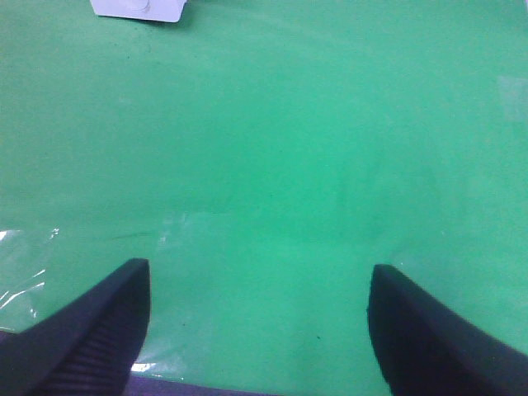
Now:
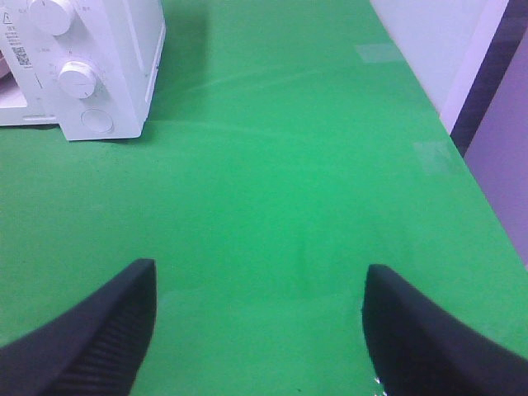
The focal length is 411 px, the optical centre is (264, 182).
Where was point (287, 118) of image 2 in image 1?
[352, 21]
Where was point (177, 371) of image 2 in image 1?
[197, 296]
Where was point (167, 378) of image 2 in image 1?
[185, 301]
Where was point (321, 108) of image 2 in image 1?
[396, 13]
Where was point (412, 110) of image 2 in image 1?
[506, 33]
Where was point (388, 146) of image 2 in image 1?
[468, 76]
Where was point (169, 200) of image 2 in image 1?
[204, 106]
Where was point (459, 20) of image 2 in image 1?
out of view
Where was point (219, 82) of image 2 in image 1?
out of view
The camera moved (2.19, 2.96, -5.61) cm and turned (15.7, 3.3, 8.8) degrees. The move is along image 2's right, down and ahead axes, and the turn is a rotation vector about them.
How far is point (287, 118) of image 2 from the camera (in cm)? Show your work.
In image 1: (352, 21)
Lens distortion: small
With the camera's turn undone = (352, 21) rotated by (-15.7, -3.3, -8.8) degrees = (307, 133)
Disparity in x = 307 - 287 = 20 px
Pixels from centre = 307 - 264 = 43 px
Depth = (focal length × move right - pixels from centre × move ahead) / disparity = (411 × 2.19 - 43 × (-5.61)) / 20 = (900.09 - (-241.23)) / 20 = 1141.32 / 20 = 57.1 cm
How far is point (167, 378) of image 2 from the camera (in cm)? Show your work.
In image 1: (185, 301)
Lens distortion: small
With the camera's turn undone = (185, 301) rotated by (-15.7, -3.3, -8.8) degrees = (179, 455)
Disparity in y = 455 - 378 = 77 px
Pixels from centre = 455 - 182 = 273 px
Depth = (focal length × move down - pixels from centre × move ahead) / disparity = (411 × 2.96 - 273 × (-5.61)) / 77 = (1216.56 - (-1531.53)) / 77 = 2748.09 / 77 = 35.7 cm
